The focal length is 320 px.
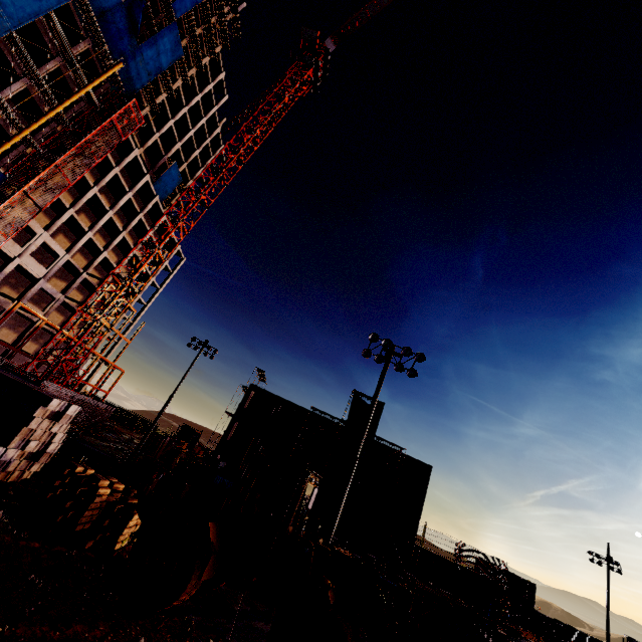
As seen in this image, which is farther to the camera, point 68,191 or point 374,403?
point 68,191

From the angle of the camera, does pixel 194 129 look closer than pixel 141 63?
No

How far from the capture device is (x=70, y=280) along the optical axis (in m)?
46.3

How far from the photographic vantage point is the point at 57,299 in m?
40.8

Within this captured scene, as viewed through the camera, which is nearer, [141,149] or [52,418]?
[52,418]

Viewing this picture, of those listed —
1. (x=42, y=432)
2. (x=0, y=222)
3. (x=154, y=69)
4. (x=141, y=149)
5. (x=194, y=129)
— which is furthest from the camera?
(x=194, y=129)

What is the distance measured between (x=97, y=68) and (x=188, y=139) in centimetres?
2585

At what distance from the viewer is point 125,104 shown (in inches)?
1397

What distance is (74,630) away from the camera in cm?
614

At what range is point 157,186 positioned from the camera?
52.2m

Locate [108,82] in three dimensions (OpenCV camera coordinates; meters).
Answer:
(-23.48, -26.25, 35.56)

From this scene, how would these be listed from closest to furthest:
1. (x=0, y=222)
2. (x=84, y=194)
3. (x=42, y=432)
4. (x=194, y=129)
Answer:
(x=42, y=432)
(x=0, y=222)
(x=84, y=194)
(x=194, y=129)

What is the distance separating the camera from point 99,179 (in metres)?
39.8

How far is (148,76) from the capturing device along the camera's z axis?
1675 inches

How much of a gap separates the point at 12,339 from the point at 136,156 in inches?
1139

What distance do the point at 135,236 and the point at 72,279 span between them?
1545 cm

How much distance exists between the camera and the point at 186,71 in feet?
159

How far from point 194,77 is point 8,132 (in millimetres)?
33926

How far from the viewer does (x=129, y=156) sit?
42.0m

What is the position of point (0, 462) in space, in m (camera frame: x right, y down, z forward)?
(-10.75, 4.77, 10.78)

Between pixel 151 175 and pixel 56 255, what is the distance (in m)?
20.4

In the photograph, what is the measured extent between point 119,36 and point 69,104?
36.8 ft

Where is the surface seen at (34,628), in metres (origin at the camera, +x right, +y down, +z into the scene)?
(-5.13, 5.52, 5.75)
